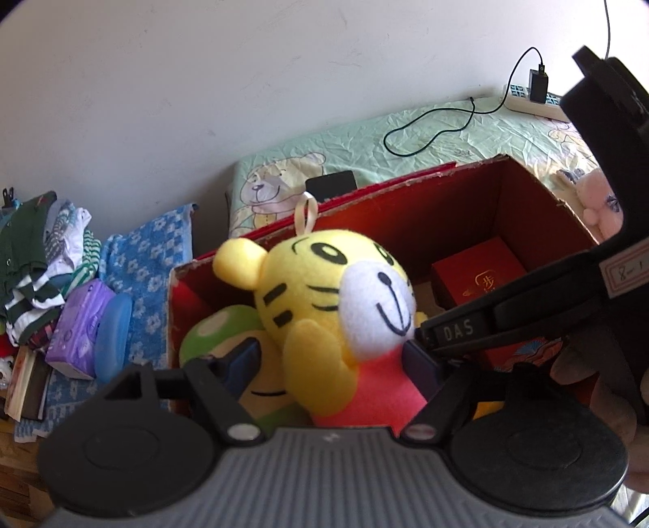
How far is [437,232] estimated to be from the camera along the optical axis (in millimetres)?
249

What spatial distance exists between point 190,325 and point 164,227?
38.2cm

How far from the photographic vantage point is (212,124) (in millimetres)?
490

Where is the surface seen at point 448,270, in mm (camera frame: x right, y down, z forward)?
(100, 1, 253)

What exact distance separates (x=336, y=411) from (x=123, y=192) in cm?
65.9

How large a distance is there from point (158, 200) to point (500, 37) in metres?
0.840

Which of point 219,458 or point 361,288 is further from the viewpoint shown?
point 361,288

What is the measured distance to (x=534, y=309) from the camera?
0.244 ft

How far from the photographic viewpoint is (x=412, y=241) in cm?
24.8

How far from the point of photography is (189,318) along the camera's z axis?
196mm

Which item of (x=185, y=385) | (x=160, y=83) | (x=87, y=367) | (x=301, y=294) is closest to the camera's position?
(x=185, y=385)

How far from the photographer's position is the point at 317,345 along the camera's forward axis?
126 mm

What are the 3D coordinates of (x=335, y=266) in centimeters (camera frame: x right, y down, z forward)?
(0.0, -0.2, 15.2)

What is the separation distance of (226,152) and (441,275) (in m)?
0.487

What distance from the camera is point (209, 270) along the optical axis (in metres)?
0.205

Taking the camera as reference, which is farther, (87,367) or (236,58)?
(236,58)

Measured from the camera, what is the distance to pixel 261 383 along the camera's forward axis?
142 mm

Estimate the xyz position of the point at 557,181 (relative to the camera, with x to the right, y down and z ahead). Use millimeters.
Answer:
(337, -134, 350)

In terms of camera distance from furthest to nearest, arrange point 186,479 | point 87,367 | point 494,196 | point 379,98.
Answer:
point 379,98
point 87,367
point 494,196
point 186,479

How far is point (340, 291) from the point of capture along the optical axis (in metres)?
0.144

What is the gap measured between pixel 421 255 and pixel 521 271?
0.096 meters

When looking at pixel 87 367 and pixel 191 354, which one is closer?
pixel 191 354

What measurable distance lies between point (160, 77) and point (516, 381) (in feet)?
1.995
